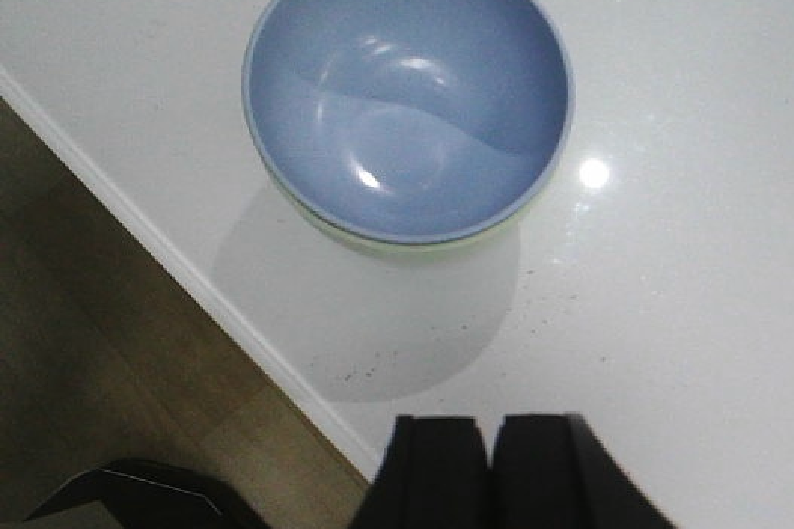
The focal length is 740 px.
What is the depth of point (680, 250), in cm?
36.6
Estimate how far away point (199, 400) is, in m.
1.038
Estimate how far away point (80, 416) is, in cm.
102.0
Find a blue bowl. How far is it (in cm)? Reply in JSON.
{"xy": [407, 76], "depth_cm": 36.1}
